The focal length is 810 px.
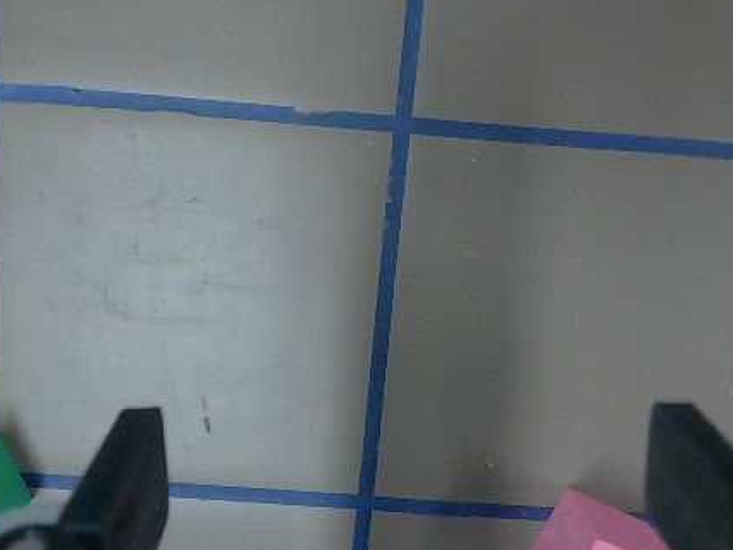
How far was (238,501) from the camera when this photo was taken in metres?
0.512

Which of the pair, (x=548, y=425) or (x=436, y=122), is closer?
(x=436, y=122)

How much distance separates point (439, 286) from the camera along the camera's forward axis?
487mm

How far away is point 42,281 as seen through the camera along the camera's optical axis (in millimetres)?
476

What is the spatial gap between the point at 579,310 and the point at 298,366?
0.174 metres

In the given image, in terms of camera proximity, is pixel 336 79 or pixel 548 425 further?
pixel 548 425

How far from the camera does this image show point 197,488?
1.672ft

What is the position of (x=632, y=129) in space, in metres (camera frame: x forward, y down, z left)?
(0.472, -0.085, -0.156)

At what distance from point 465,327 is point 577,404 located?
0.087 metres

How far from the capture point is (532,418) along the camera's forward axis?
50.9 cm

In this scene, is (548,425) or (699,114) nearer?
(699,114)

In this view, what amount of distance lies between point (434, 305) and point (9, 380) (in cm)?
26.2

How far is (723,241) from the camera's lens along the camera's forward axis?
49.0 cm

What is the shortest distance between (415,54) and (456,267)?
0.421ft

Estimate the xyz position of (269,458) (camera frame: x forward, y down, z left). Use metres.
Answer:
(0.507, 0.114, 0.061)

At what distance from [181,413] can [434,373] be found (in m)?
0.157

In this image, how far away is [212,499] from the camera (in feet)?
1.678

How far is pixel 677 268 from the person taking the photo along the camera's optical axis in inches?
19.37

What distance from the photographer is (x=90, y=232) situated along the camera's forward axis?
47.1 centimetres

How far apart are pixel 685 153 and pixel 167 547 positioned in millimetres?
400

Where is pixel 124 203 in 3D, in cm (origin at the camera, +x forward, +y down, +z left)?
(46.8, -4.2, 14.2)
